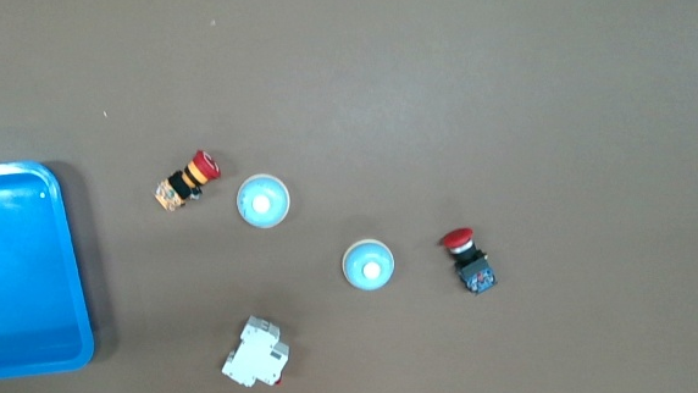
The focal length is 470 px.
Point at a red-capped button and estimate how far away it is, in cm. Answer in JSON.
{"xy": [460, 237], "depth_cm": 56.8}
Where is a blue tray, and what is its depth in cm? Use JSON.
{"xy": [3, 311], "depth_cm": 61.5}
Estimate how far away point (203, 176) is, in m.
0.551
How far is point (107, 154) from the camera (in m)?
0.574
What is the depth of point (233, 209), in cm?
58.9
